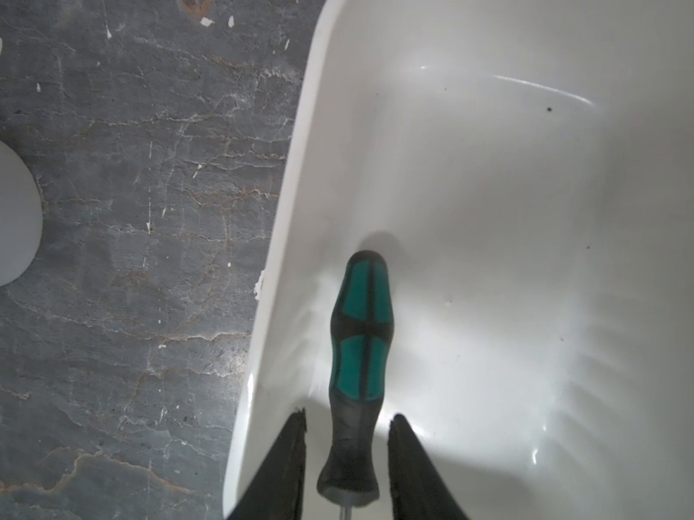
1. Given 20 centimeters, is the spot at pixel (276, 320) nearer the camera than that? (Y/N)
Y.
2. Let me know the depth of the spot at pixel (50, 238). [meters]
0.181 meters.
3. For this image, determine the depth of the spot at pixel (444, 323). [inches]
6.2 inches.
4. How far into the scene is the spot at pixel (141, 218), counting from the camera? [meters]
0.174 meters.
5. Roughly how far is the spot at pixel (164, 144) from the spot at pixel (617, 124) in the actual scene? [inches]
9.3 inches.
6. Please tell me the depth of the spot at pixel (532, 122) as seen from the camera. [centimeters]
14.3 centimeters.
